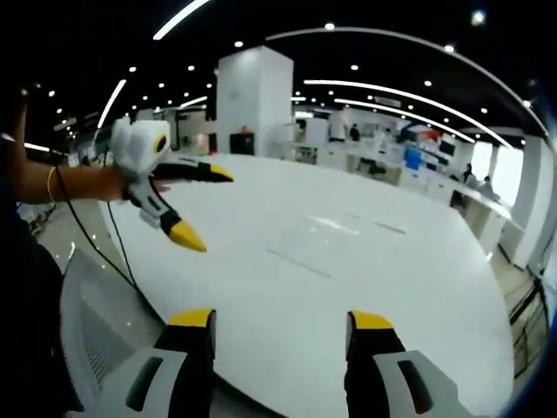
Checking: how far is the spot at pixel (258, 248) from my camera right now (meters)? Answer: 0.43
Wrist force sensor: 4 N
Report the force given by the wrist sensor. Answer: The wrist sensor reads a force of 4 N.
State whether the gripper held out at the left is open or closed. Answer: Open
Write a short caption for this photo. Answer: Grippers over a white table in an office
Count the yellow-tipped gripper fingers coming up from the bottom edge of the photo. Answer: Two
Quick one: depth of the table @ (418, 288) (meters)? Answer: 0.31
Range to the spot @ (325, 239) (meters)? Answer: 0.47
